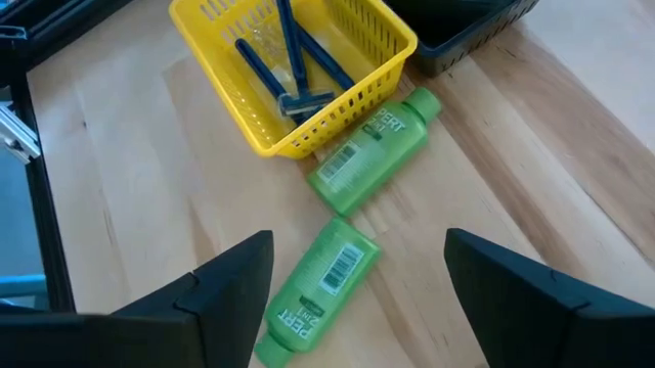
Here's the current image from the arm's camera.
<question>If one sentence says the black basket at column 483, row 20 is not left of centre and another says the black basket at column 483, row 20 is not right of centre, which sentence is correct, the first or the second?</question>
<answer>The first.</answer>
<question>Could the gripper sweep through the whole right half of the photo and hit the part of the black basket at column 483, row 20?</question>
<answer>Yes.</answer>
